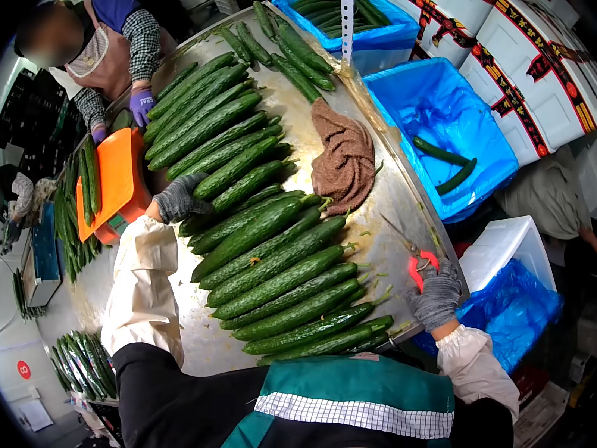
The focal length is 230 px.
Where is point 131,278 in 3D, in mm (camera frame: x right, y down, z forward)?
(-251, 80, 269)

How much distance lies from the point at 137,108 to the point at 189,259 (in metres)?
0.45

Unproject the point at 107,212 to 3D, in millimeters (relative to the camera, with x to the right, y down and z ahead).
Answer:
(-467, -28, 414)

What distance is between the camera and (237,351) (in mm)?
454

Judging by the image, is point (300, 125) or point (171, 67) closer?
point (300, 125)

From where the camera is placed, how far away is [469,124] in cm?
52.6

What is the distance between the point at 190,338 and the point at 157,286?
253 millimetres

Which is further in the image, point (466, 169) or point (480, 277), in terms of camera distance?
point (466, 169)

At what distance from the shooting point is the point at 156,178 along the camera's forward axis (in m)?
0.51

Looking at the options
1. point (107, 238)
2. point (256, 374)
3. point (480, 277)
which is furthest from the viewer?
point (107, 238)

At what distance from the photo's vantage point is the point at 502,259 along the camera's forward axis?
392mm

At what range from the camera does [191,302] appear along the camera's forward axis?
1.583ft

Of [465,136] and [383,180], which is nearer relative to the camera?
[383,180]

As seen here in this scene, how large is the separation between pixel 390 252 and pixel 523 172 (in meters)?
1.15

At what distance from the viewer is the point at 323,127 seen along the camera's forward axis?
434 mm

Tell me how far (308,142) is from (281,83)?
0.604 feet

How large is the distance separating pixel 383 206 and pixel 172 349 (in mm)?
446

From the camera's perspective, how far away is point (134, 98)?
1.481 ft

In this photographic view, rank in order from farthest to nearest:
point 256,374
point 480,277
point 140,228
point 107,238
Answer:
point 107,238, point 480,277, point 140,228, point 256,374

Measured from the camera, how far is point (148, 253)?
0.30m

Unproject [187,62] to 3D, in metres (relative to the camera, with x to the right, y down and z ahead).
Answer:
(-0.375, -0.534, 0.554)

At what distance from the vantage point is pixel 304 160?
1.513ft

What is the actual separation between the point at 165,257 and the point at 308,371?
0.923 ft
